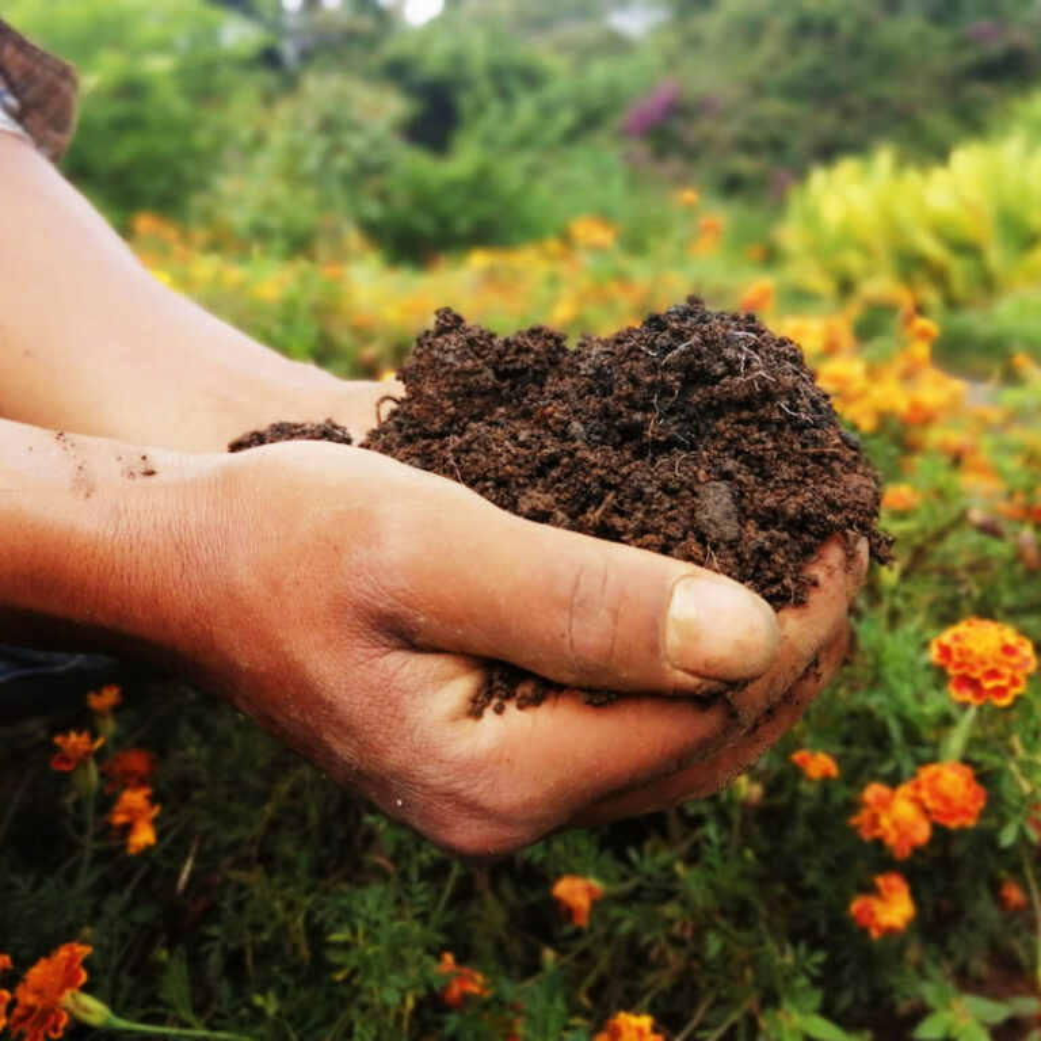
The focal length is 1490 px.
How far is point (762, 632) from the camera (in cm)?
44.7
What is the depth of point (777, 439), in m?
0.526
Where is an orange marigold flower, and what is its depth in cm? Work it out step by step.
Position in the image: (984, 660)
Edge pixels: (929, 645), (1033, 671)
Span in the image = sqrt((1033 - 929)**2 + (671 - 645)**2) = 107 px
Physical span ~ 4.4 cm
Depth = focal length * physical span / span in the image = 1490 * 4.4 / 107 = 61.3 cm
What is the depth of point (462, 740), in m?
0.472
